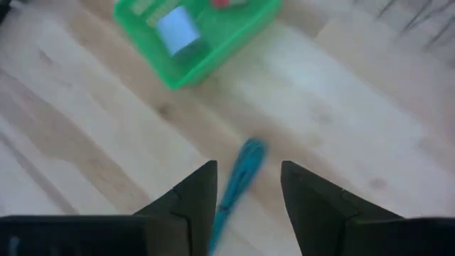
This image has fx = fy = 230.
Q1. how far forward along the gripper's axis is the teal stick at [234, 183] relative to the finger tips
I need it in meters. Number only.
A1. 0.125

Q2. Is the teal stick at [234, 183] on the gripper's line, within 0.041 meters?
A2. Nope.

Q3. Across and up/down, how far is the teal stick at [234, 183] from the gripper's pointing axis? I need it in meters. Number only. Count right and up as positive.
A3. -0.004, -0.091

